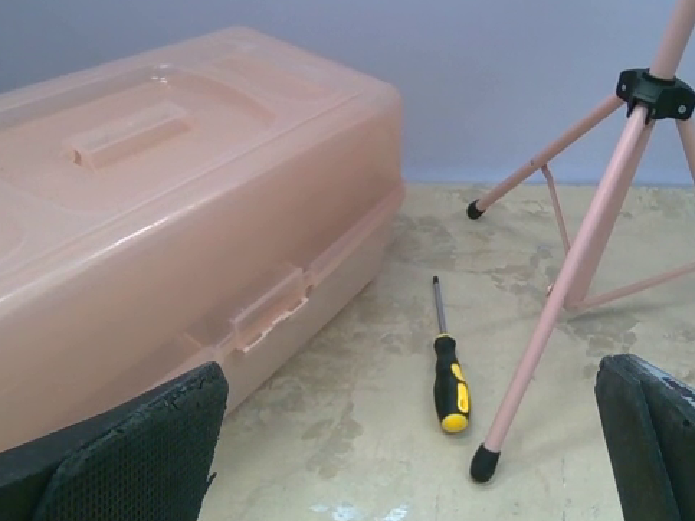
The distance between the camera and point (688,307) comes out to 644 millimeters.
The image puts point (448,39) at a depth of 731 millimeters.
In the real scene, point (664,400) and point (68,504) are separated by 97 millimeters, point to point.
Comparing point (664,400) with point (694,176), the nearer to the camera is point (664,400).
